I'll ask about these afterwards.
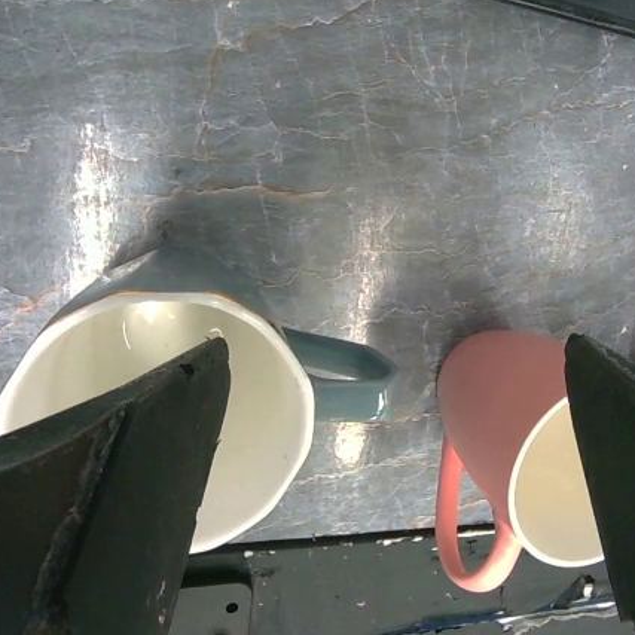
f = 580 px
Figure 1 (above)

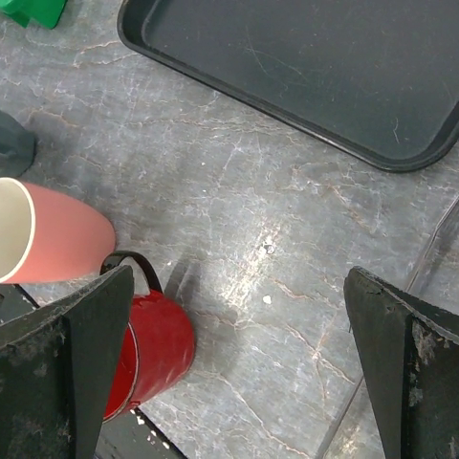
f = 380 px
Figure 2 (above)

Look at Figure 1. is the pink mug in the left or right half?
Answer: right
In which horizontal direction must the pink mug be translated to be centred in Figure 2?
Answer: right
